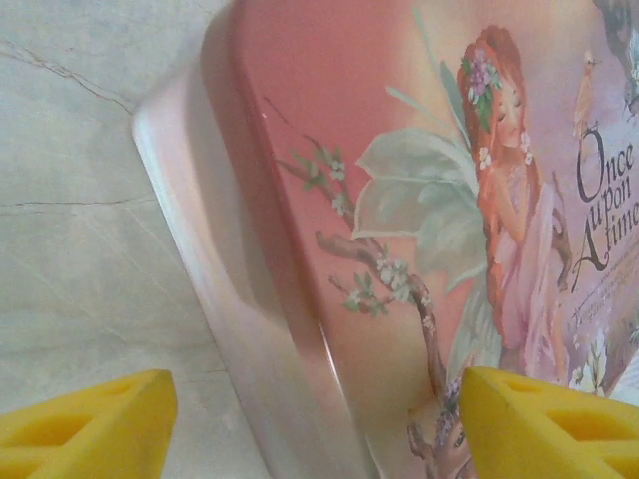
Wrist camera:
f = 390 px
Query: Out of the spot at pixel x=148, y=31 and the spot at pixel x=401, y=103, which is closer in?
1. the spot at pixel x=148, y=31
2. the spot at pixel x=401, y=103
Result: 2
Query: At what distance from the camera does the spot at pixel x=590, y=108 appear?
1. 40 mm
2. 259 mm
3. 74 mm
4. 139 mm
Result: 4
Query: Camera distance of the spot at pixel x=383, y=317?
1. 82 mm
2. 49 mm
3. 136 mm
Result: 1
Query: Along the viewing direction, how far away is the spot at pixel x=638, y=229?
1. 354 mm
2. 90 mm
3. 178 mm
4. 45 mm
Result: 3
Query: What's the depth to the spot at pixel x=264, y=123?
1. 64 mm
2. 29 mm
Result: 1
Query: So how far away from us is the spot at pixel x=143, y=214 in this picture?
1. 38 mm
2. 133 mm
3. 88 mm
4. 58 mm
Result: 2
